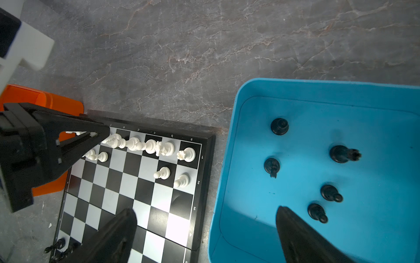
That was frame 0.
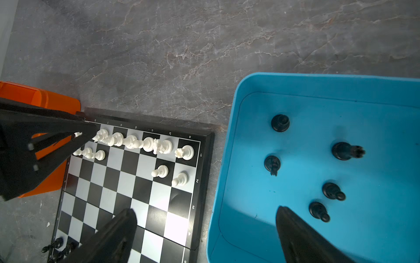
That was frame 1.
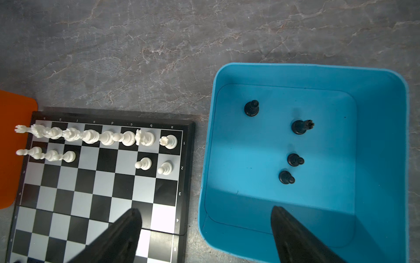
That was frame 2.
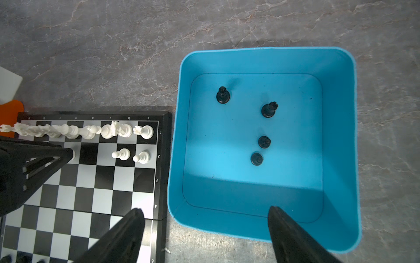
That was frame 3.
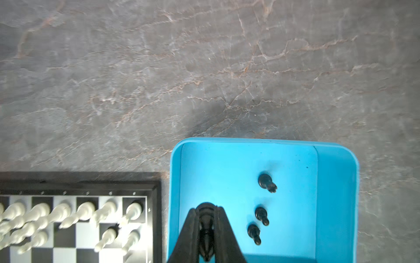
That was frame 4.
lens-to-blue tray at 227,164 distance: 19.8 centimetres
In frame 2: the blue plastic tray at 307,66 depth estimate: 15.0 centimetres
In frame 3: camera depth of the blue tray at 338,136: 15.9 centimetres
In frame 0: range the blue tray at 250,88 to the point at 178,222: 18.4 centimetres
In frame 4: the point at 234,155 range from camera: 19.8 centimetres
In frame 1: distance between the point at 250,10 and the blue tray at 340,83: 15.4 centimetres
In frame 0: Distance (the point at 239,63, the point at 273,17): 7.2 centimetres
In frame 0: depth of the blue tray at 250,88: 16.3 centimetres
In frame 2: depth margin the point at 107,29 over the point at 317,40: 5.5 centimetres
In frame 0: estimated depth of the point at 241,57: 21.2 centimetres
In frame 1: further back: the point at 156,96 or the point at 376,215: The point at 156,96
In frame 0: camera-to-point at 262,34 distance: 20.5 centimetres
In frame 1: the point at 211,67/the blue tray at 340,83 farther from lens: The point at 211,67
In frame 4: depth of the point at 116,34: 21.1 centimetres
